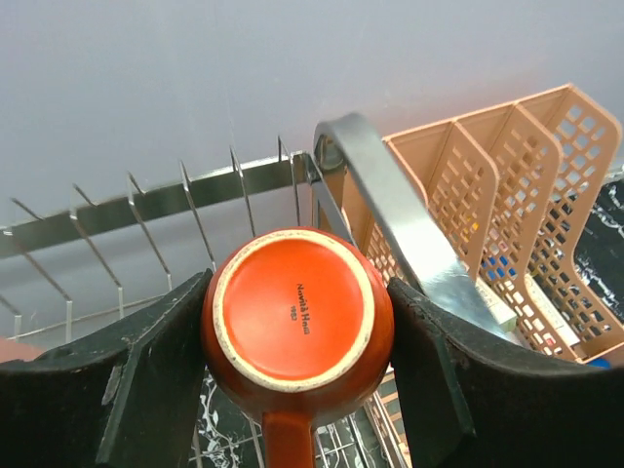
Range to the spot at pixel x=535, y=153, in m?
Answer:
Maybe 0.412 m.
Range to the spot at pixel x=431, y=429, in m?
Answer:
Maybe 0.091 m.
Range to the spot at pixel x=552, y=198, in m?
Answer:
Maybe 0.507 m.
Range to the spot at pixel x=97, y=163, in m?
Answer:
Maybe 0.341 m.
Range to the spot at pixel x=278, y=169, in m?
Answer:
Maybe 0.251 m.
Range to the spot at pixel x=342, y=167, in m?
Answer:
Maybe 0.245 m.
